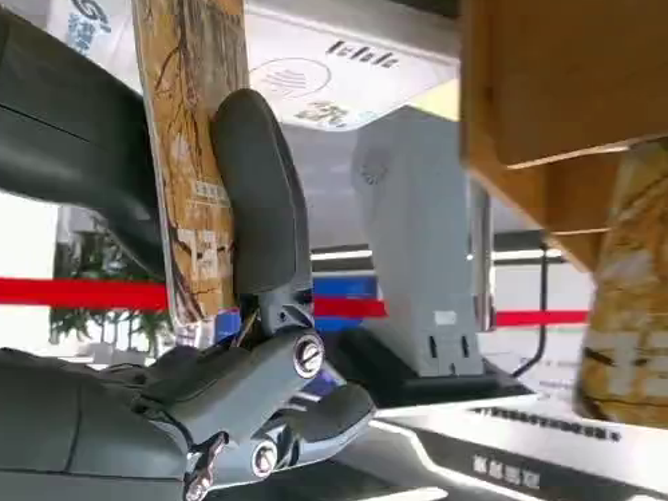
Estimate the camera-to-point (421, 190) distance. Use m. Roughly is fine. 1.3
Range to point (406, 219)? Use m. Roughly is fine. 1.3
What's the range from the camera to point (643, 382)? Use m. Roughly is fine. 0.1
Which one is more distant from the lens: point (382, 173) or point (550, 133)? point (382, 173)
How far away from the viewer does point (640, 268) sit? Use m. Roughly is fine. 0.1
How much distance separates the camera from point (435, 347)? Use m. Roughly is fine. 1.3
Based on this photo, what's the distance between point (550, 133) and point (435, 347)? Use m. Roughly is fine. 1.2
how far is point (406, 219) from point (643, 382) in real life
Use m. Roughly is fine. 1.2
